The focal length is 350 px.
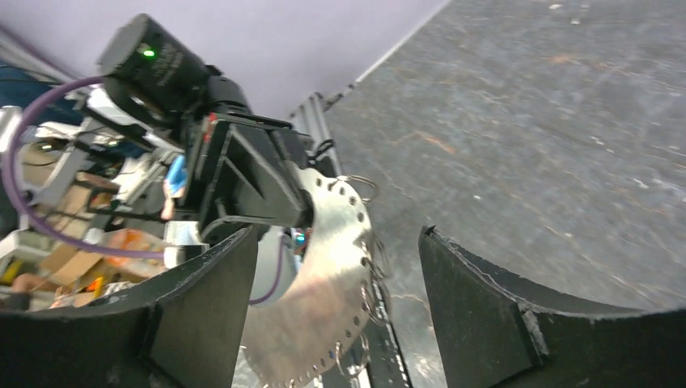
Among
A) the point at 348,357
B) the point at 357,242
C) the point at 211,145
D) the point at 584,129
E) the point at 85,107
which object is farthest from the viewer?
the point at 85,107

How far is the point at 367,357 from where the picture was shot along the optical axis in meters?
0.415

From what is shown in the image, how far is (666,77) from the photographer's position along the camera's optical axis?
0.342 m

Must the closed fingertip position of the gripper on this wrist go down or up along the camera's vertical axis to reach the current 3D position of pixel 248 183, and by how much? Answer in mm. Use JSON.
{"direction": "up", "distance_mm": 24}

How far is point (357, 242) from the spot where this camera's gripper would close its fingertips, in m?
0.013

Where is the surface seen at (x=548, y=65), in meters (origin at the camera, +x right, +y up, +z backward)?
(0.258, 0.163, -0.433)

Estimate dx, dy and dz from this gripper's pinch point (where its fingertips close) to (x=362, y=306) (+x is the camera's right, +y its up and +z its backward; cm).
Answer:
(1.1, -3.2, -0.3)

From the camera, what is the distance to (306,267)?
185 mm

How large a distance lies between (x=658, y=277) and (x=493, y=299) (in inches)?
12.04

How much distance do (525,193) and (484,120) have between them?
12.3 centimetres

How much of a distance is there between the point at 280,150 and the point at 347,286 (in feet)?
0.324

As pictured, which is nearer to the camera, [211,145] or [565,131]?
[211,145]

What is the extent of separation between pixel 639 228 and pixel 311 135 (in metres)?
0.539

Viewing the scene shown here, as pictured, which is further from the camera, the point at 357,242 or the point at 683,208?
the point at 683,208

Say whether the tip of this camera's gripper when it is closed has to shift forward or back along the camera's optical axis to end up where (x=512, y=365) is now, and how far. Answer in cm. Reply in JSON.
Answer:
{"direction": "back", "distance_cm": 8.0}

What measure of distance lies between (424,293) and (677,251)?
226 mm

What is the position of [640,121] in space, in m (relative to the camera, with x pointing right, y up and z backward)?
(0.293, 0.072, -0.339)

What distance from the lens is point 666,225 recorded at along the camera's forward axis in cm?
29.3

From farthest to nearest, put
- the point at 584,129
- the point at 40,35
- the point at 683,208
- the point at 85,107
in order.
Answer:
the point at 40,35 > the point at 85,107 > the point at 584,129 > the point at 683,208

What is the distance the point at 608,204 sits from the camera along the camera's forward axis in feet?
1.071

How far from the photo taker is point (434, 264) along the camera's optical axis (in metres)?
0.126

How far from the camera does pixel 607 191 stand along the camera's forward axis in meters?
0.331

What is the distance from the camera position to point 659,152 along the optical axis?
31.8 cm

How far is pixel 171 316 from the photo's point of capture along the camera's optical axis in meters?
0.074

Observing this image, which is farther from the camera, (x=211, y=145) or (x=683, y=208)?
(x=683, y=208)

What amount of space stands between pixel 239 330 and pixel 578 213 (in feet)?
1.132

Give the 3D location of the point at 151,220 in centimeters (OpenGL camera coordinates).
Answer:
(-95.2, -12.6, -174.8)
